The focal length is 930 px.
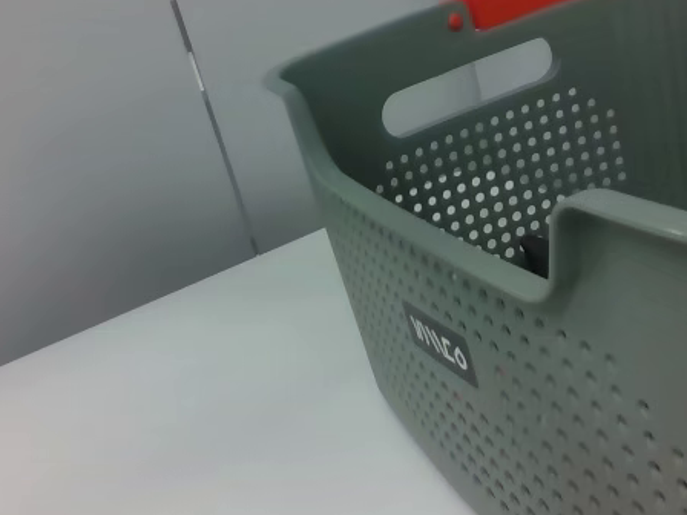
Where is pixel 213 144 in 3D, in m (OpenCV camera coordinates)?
(-0.114, -0.099, 0.810)

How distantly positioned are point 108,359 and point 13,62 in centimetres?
25.9

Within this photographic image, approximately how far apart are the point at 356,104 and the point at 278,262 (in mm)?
269

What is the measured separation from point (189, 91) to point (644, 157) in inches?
15.50

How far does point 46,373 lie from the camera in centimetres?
68.3

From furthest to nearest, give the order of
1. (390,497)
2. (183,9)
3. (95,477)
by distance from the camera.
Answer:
(183,9) > (95,477) > (390,497)

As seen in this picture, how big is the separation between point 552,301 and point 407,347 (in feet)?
0.516

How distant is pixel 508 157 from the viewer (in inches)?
21.64

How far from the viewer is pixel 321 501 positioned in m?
0.464

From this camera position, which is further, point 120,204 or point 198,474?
point 120,204

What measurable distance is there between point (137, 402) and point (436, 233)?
1.134ft

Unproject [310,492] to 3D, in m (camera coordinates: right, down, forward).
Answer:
(-0.017, 0.119, 0.473)

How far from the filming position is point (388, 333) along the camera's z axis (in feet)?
1.434

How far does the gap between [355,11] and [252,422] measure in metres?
0.406

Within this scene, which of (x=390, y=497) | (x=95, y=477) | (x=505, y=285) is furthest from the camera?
(x=95, y=477)

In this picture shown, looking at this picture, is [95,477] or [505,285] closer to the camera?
[505,285]

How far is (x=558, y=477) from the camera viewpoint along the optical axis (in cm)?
31.3

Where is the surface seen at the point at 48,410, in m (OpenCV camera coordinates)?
(-0.200, 0.103, 0.630)

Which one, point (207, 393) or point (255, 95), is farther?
point (255, 95)

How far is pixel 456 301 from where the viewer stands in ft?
1.080

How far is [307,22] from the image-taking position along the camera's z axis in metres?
0.795

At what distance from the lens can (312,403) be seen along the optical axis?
0.547 m

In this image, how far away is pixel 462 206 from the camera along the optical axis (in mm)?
550
